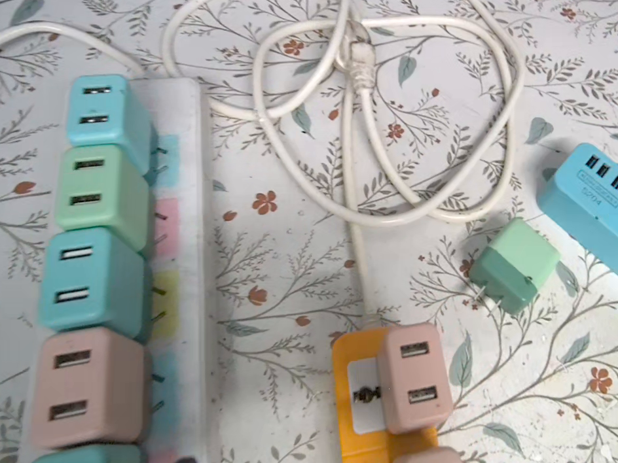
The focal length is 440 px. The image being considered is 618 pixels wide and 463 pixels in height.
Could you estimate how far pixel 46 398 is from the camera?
7.74 inches

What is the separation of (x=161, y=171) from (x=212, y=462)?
0.505ft

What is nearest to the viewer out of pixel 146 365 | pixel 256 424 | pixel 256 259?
pixel 146 365

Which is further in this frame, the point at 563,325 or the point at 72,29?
the point at 72,29

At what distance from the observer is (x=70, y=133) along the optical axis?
246 millimetres

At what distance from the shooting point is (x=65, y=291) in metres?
0.214

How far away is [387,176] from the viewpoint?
0.314 meters

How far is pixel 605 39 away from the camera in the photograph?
358 millimetres

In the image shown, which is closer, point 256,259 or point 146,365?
point 146,365

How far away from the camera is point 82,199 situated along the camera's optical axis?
0.761 feet

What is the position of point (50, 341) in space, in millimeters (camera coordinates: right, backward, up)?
(-97, -206, -40)

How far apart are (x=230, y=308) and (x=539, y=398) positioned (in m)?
0.195

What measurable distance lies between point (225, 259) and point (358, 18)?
21.3 centimetres

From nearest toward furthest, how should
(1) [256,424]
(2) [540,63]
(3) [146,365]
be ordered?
(3) [146,365] → (1) [256,424] → (2) [540,63]

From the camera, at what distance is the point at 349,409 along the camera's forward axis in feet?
0.740

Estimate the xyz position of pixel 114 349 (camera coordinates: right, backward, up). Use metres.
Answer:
(-0.075, -0.207, -0.045)

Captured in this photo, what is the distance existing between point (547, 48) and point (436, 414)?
0.330m

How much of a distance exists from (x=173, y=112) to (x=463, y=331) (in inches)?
8.83

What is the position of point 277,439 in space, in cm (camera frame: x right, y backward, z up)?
(-1.4, -25.2, -10.6)

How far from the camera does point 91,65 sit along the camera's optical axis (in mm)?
366

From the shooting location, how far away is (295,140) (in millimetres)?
330

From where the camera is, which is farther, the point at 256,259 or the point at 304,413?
the point at 256,259

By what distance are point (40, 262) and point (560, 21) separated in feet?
1.443
